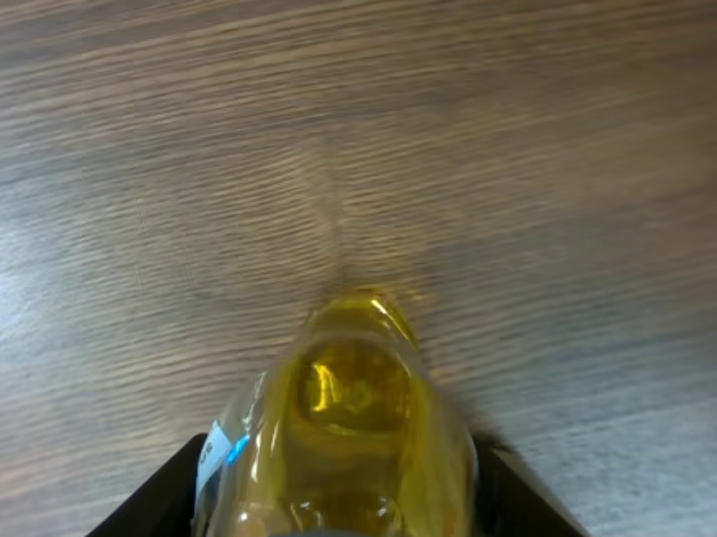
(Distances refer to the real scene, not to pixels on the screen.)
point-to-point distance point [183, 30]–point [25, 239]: 9.3 cm
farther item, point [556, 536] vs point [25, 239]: Point [25, 239]
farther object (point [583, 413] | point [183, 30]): Point [583, 413]
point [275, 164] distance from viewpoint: 18.9 cm
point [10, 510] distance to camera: 19.6 cm
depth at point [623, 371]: 21.0 cm
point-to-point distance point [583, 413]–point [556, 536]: 16.6 cm
